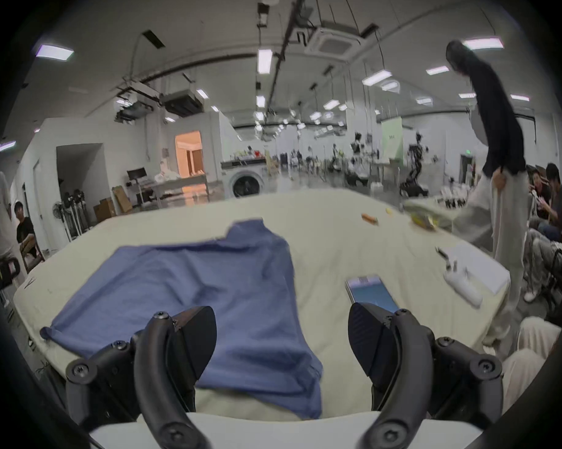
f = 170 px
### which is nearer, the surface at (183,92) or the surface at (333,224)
the surface at (333,224)

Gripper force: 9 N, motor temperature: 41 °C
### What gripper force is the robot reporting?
The gripper force is 9 N.

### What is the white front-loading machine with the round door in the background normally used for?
It is normally used for washing clothes.

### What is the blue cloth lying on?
A large pale table.

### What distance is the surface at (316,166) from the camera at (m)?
approx. 8.48 m

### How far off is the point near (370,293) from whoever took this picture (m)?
approx. 0.27 m

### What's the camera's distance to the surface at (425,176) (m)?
approx. 3.46 m

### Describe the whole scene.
Two dark robot grippers reach over a large pale table in a big indoor workspace with bright ceiling lights. A blue cloth and several smaller items lie on the table. People are standing and sitting around the sides, and more equipment fills the background.

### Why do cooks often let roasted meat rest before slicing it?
Resting helps the meat keep more of its juices when it is cut.

